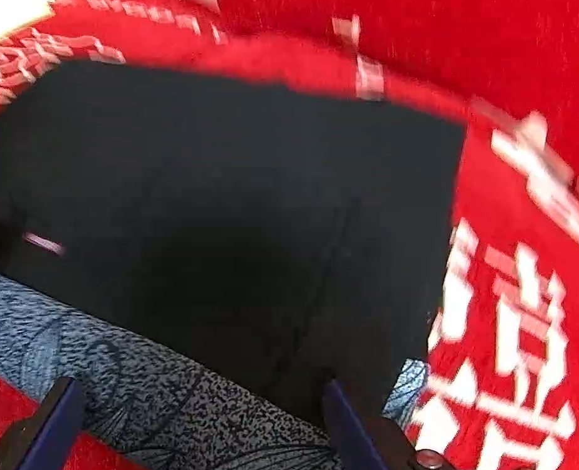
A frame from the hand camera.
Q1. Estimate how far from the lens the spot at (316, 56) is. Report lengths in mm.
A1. approximately 416 millimetres

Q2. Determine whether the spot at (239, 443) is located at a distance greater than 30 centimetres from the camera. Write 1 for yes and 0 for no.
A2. 0

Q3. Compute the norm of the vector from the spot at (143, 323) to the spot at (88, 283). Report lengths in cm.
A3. approximately 2.8 centimetres

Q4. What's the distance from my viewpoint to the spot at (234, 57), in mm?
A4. approximately 389 millimetres

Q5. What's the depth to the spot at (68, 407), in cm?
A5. approximately 8.4 centimetres

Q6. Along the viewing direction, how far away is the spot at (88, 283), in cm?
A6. approximately 12.9 centimetres

